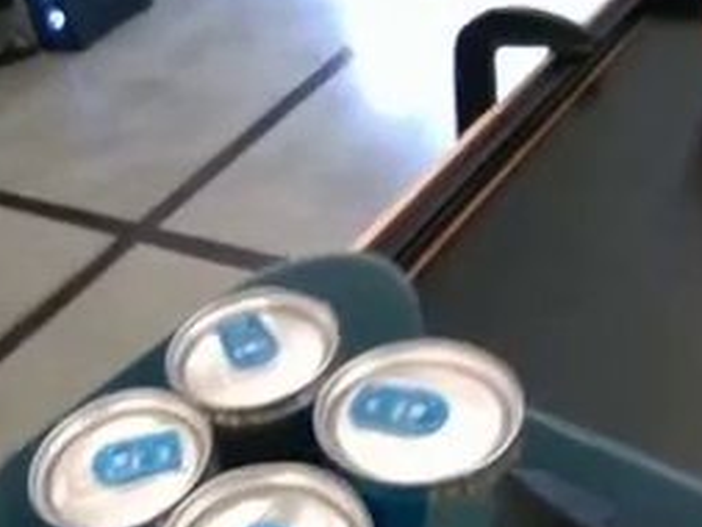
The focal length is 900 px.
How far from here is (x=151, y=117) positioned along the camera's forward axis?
2.84 meters

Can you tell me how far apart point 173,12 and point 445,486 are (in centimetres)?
362.5

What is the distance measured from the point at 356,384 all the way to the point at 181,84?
2.90 metres

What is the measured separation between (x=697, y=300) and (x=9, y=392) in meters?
1.60

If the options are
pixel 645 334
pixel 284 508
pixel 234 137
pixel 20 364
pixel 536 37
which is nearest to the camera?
pixel 284 508

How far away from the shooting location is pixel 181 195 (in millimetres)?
2398

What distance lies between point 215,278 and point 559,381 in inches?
64.98

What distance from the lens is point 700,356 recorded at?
0.45 meters

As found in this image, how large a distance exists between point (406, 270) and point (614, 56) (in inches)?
10.67

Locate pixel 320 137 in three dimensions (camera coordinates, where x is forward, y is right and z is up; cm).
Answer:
(254.8, -9.6, 34.2)

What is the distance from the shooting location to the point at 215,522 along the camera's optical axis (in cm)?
22.0

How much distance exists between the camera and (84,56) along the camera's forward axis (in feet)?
11.12

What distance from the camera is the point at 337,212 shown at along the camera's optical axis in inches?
87.11

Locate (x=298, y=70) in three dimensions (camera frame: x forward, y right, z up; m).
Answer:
(2.943, -0.181, 0.605)

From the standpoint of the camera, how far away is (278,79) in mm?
2928

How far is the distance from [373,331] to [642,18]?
1.646ft

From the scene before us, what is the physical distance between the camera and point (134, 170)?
8.413 ft

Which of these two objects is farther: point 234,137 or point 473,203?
point 234,137

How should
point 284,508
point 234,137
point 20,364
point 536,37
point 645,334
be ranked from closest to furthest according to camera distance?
point 284,508 → point 645,334 → point 536,37 → point 20,364 → point 234,137

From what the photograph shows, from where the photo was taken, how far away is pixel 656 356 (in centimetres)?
45.1

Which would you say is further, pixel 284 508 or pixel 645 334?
pixel 645 334

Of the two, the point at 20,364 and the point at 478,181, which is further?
the point at 20,364

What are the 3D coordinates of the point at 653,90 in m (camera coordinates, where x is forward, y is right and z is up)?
(0.660, 0.193, 0.112)
